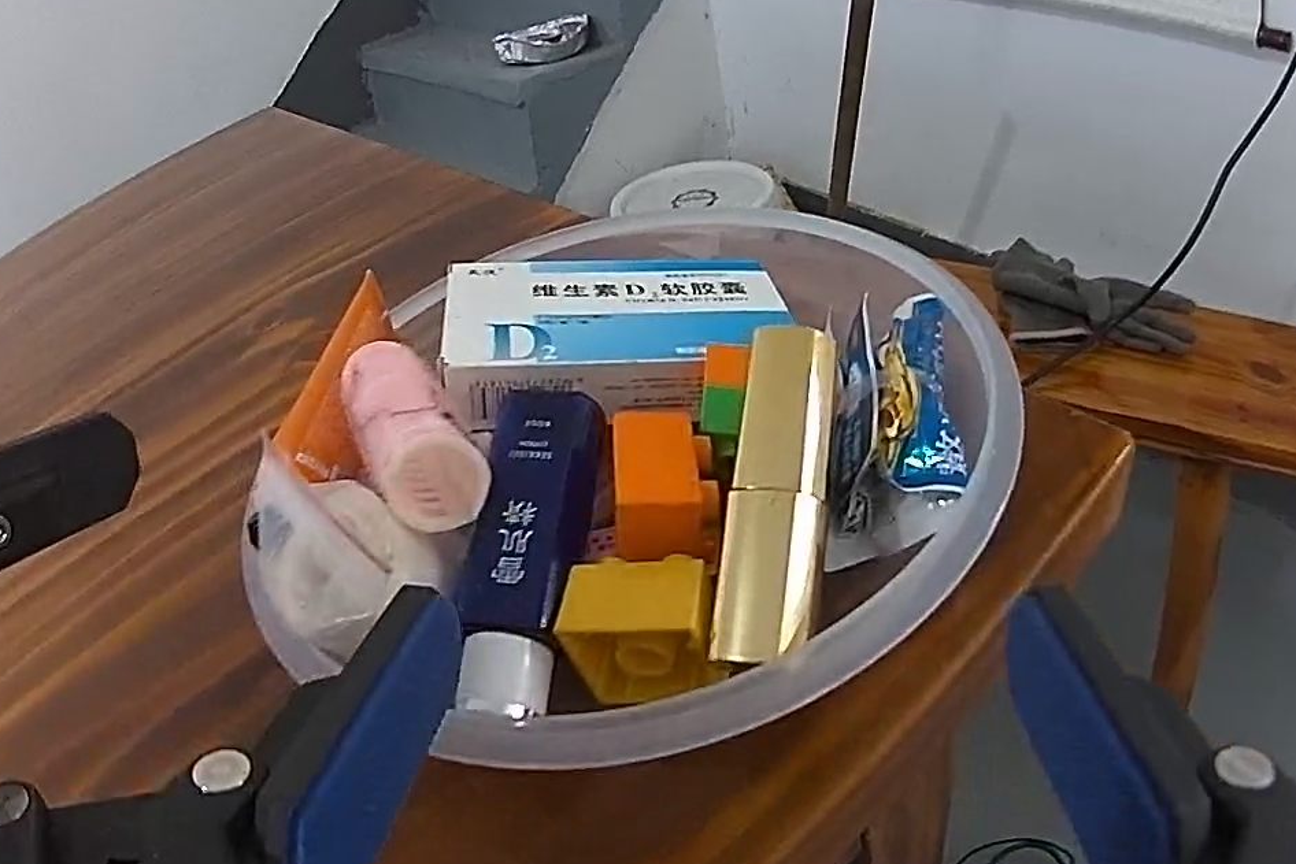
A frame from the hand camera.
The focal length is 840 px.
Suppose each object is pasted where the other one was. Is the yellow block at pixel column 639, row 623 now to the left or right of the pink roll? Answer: left
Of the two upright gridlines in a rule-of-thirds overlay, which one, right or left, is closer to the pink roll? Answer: left
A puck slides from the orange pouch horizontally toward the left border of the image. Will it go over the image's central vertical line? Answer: no
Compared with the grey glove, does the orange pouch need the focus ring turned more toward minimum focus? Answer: yes
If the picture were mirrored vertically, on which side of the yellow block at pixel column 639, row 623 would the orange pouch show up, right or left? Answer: left
